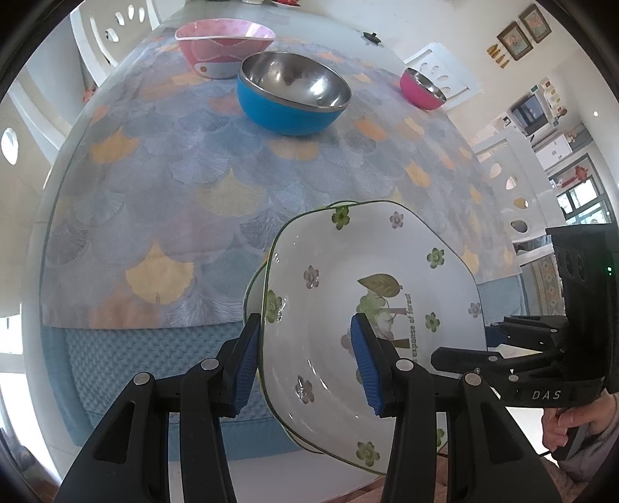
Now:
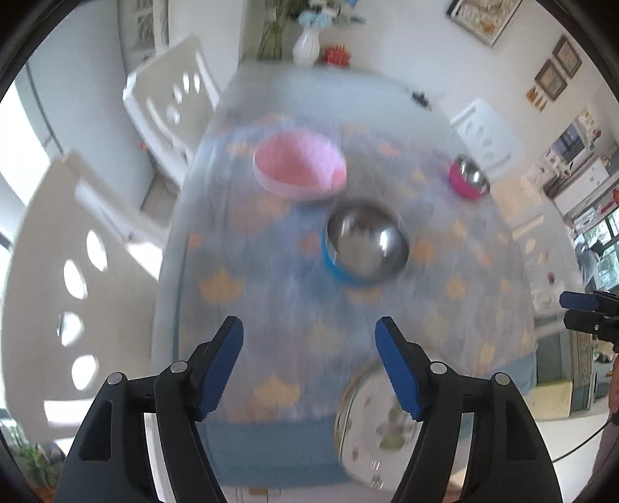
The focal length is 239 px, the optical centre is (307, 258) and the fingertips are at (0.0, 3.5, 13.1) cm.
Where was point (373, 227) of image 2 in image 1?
[305, 73]
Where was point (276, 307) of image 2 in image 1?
[172, 158]
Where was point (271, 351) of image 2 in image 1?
[156, 213]
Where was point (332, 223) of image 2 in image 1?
[250, 60]
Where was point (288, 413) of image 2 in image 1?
[174, 310]
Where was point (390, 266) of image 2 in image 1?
[326, 106]
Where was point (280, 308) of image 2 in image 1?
[177, 159]
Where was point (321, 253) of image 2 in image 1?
[239, 109]
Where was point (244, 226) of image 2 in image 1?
[155, 95]
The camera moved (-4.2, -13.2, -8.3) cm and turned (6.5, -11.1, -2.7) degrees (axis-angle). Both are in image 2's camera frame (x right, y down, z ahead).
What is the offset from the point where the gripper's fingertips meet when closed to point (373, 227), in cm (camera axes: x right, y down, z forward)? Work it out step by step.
In image 1: (305, 73)
Lens distortion: too large to triangulate
Depth by eye: about 31.6 cm
Right of the camera: about 9.1 cm
Down from the camera: about -4.1 cm
Offset = (right, down, depth) - fingertips = (9.1, -4.1, 31.6) - (0.0, 3.5, 13.1) = (9.1, -7.6, 18.5) cm
Is that point where the fingertips would close? no
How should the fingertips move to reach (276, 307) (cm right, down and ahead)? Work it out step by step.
In image 1: (172, 158)
Lens distortion: too large to triangulate
Depth by eye: about 28.6 cm
Right of the camera: about -3.8 cm
Down from the camera: about 6.0 cm
Offset = (right, down, depth) - fingertips = (-3.8, 6.0, 28.6) - (0.0, 3.5, 13.1) = (-3.8, 2.5, 15.5) cm
Is that point where the fingertips would close? no
